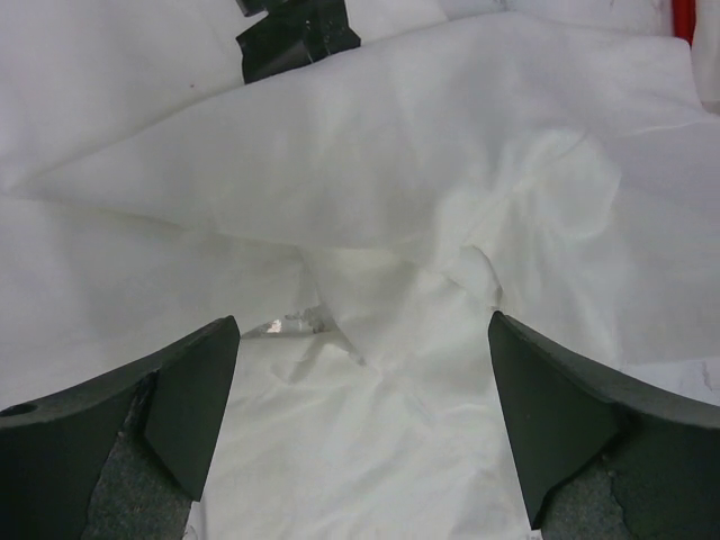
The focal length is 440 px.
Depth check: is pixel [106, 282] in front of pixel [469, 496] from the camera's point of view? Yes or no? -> yes
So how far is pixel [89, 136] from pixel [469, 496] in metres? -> 0.288m
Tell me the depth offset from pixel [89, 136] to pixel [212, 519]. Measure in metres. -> 0.038m
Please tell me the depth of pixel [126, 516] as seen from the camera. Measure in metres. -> 0.081m
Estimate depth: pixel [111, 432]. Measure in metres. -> 0.076m
